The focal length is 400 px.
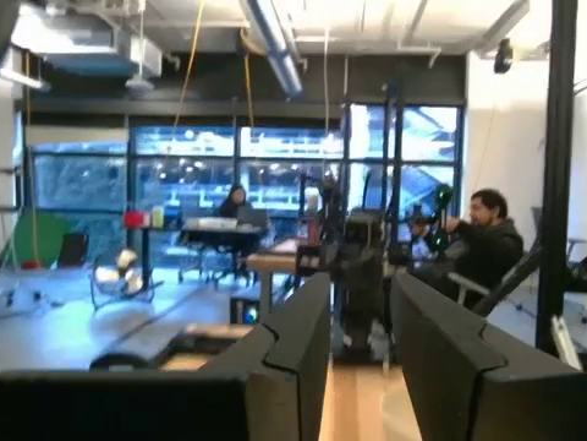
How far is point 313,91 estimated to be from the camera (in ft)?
14.846

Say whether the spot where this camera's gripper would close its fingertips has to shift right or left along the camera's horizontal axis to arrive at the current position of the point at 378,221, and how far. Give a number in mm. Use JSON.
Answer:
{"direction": "right", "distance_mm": 122}

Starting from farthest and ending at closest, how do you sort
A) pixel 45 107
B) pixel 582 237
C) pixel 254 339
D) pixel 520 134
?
pixel 45 107 > pixel 520 134 > pixel 582 237 > pixel 254 339

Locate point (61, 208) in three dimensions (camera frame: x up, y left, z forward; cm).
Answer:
(13.2, 266.9, 480.4)

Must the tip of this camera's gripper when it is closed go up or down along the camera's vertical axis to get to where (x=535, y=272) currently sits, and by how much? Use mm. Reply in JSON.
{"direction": "down", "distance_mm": 86}

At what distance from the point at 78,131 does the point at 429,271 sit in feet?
14.333

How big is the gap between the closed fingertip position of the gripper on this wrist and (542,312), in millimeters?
760

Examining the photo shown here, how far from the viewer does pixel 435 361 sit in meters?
0.073

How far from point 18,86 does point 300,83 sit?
3.161 metres

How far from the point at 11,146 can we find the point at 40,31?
138.5 centimetres

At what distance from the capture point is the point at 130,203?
4.730m

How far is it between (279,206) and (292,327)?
447.0cm

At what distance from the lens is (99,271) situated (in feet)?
13.090

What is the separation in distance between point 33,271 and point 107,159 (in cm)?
145.7

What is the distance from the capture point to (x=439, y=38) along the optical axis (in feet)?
13.677

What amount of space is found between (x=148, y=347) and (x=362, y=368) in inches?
100.63

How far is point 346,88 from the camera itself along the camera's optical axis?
177.69 inches

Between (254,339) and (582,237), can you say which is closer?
(254,339)

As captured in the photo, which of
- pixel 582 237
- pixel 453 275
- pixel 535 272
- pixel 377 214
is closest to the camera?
pixel 377 214

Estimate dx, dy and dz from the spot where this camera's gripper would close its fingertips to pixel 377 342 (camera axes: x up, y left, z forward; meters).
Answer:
(-0.217, -0.145, 0.650)

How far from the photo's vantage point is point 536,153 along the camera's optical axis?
12.998 ft

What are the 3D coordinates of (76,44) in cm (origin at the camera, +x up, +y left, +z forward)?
(166.6, 204.9, 393.3)

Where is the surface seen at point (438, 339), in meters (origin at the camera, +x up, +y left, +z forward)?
(-0.022, -0.027, 0.071)

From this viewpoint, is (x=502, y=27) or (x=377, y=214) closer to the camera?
(x=377, y=214)

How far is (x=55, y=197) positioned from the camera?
4820 mm

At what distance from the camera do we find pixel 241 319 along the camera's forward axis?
2.577m

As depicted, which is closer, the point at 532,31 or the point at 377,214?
the point at 377,214
